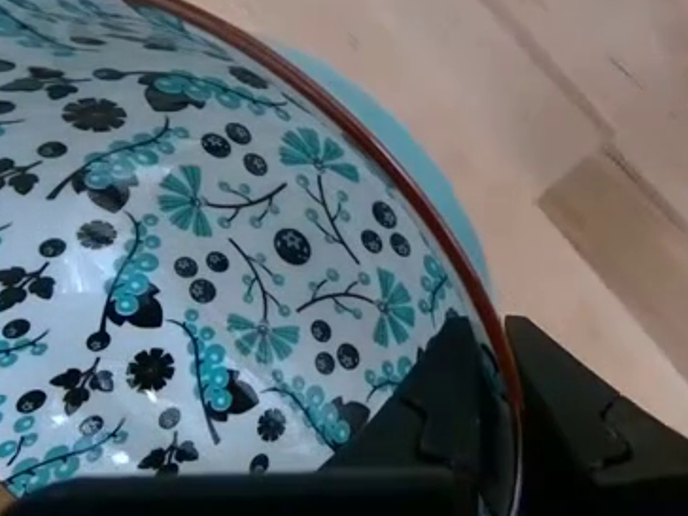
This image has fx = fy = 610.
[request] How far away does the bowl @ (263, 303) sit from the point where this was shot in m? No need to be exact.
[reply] 0.14
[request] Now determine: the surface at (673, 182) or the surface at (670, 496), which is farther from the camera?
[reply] surface at (673, 182)
